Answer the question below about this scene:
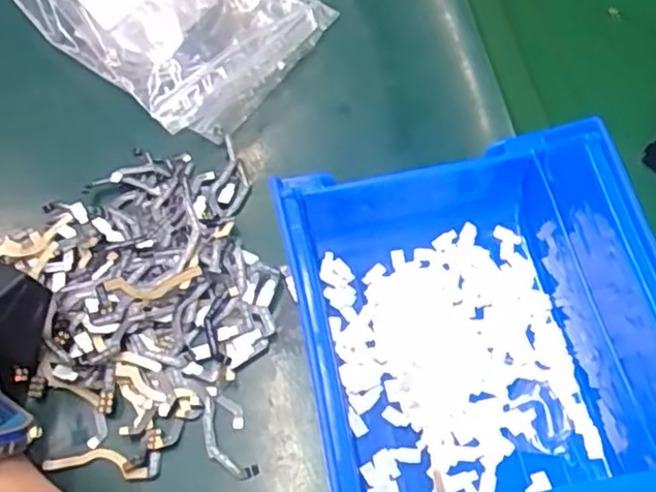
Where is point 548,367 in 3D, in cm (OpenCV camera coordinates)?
(8.1, 4.5, 25.8)

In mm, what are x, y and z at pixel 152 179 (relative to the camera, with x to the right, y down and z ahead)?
(-78, -29, 315)

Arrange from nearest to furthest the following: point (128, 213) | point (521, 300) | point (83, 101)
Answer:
point (521, 300) → point (128, 213) → point (83, 101)

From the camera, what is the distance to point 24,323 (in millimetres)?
253

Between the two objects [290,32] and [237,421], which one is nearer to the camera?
[237,421]

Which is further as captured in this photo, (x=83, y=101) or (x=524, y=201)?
(x=83, y=101)

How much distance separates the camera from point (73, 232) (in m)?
0.30

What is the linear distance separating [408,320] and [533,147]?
8.0cm

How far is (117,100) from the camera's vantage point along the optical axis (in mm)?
331

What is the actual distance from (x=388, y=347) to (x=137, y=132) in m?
0.15

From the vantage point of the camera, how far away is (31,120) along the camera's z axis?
337 millimetres

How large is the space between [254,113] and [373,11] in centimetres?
8.7

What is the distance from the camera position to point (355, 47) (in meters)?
0.35

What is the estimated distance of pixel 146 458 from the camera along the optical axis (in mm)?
251

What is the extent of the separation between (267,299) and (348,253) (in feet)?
0.12

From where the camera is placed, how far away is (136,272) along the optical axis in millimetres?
281

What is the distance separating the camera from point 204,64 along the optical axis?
12.40 inches

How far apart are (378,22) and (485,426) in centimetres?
21.1

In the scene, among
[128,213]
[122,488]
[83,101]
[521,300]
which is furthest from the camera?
[83,101]

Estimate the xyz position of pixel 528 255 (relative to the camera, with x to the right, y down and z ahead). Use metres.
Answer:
(0.080, 0.004, 0.283)

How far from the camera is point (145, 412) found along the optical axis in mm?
259

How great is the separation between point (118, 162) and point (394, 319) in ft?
0.46
